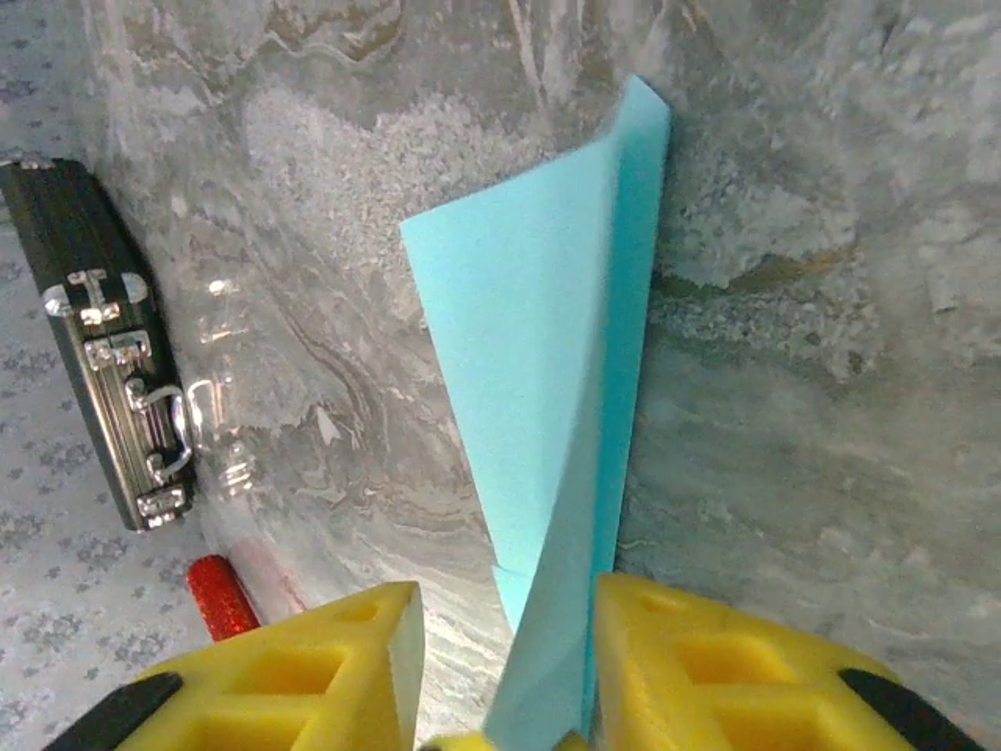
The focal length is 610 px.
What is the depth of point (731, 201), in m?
0.095
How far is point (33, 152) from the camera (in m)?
0.644
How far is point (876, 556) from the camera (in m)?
0.094
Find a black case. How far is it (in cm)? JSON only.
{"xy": [91, 274], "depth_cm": 42.7}
